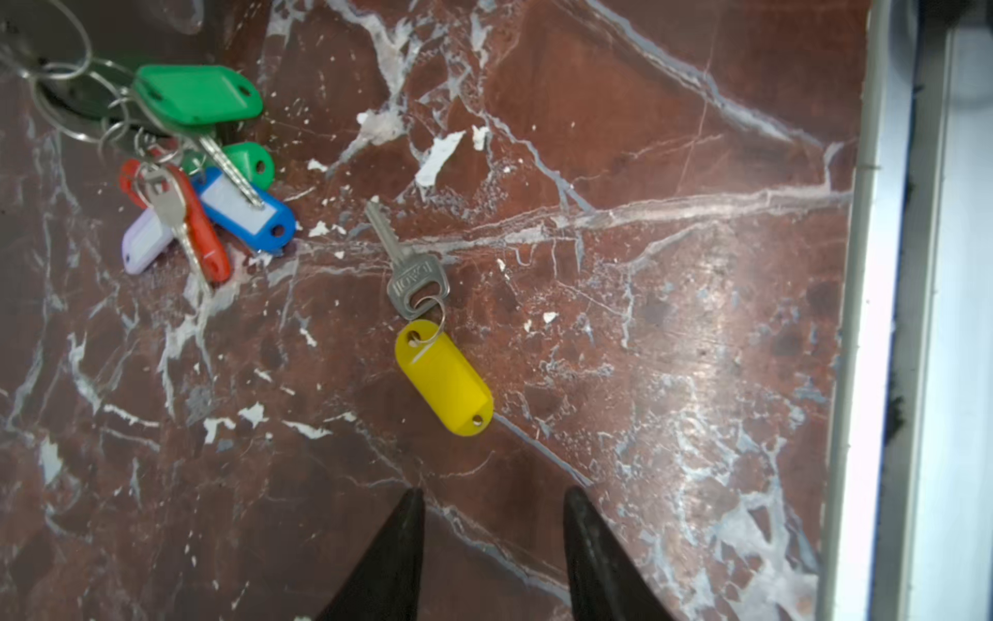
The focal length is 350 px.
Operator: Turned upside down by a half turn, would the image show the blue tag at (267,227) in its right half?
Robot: Yes
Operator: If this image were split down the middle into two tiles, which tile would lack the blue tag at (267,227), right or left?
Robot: Right
